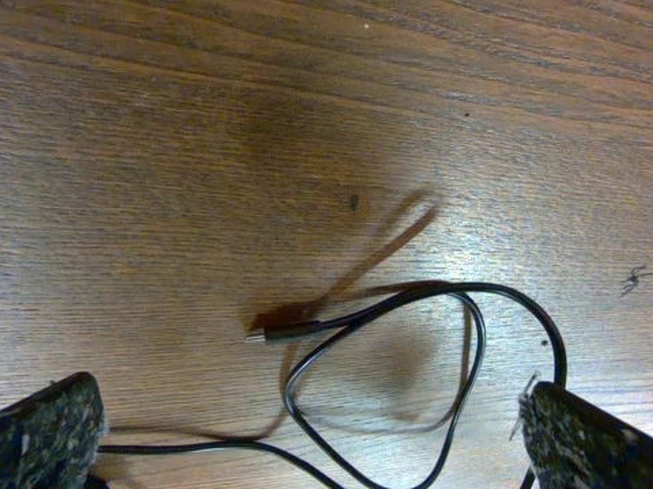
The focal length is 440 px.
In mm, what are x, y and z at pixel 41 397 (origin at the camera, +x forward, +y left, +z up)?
(78, 51, -27)

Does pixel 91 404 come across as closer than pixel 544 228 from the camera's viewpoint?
Yes

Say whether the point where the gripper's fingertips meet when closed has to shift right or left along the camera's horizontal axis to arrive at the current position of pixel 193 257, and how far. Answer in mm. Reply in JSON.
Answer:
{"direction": "left", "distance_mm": 41}

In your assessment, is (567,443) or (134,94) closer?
(567,443)

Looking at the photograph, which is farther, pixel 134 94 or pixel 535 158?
pixel 535 158

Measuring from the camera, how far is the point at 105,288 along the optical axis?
0.14 meters

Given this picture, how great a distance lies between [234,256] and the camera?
0.15 metres

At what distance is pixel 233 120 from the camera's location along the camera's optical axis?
124 mm

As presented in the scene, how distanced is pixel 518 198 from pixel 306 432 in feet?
0.44

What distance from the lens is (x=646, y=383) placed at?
268 millimetres

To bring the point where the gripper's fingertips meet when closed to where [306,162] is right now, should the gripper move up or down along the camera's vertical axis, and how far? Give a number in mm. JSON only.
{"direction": "up", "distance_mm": 59}

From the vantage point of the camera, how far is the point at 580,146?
0.16 meters

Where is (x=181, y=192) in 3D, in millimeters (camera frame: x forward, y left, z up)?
(131, 43, 16)

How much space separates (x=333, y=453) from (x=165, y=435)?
0.08 m

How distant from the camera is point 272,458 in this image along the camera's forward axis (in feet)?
0.68

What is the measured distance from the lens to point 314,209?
0.14m

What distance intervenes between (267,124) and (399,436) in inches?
6.89

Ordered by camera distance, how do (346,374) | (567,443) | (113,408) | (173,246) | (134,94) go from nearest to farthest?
1. (567,443)
2. (134,94)
3. (173,246)
4. (113,408)
5. (346,374)

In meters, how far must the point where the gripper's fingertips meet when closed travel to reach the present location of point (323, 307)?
0.07

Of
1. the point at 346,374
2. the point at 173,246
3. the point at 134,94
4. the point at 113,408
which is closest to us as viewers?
the point at 134,94

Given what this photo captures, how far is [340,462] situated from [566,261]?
0.467ft

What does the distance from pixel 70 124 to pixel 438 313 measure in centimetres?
14.8

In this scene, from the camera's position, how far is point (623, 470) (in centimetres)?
6.8

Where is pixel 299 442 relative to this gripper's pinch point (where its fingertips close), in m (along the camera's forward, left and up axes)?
(0.111, 0.011, -0.059)

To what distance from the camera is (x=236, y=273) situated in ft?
0.49

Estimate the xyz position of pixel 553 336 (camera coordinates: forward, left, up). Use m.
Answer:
(0.209, -0.107, -0.044)

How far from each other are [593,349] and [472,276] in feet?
0.35
